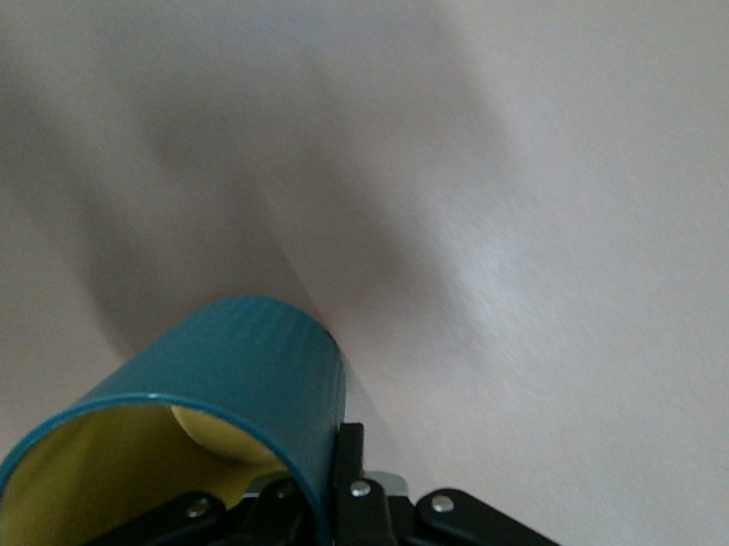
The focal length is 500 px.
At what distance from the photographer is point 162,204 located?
192 mm

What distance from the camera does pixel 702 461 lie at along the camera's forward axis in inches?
7.98

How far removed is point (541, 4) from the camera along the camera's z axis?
0.168 meters

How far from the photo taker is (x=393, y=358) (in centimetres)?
20.1

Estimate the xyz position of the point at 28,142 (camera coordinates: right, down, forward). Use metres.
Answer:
(-0.129, -0.050, 0.190)

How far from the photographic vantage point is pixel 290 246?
193 mm

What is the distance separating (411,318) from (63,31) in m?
0.167

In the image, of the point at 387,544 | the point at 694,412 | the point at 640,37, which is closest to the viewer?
the point at 387,544

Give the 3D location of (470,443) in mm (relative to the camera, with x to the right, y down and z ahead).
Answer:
(44, 71, 207)

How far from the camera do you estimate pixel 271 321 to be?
0.170m

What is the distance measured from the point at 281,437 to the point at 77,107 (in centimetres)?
15.4

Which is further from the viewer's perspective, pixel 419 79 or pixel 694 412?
pixel 694 412

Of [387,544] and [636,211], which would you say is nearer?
[387,544]

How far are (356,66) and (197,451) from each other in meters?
0.157

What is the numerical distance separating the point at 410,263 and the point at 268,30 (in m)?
0.099

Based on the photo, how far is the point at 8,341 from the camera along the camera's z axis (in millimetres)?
209

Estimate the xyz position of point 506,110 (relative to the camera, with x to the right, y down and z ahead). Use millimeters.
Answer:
(51, -58, 177)

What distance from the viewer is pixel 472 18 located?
17.1cm

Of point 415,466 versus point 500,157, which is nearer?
point 500,157

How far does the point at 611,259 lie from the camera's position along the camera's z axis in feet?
0.611

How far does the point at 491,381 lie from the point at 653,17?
0.144m

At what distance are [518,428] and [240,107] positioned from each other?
0.167m

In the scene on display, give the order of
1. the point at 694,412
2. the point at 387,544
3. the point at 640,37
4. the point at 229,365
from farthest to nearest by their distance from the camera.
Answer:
the point at 694,412 > the point at 640,37 > the point at 229,365 > the point at 387,544
